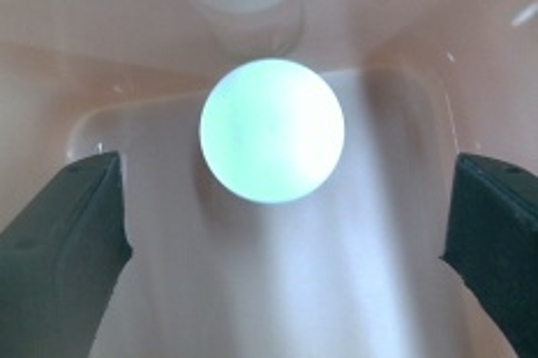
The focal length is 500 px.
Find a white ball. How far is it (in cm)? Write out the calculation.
Position in the image: (271, 130)
Edges: (271, 58), (271, 204)
Span in pixels = 204 - 58 = 146 px
Actual span ≈ 4.0 cm
Depth = focal length × actual span / span in pixels = 500 × 4.0 / 146 = 13.7 cm
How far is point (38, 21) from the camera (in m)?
0.11
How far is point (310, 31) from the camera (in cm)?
14.6
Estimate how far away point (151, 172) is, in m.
0.20
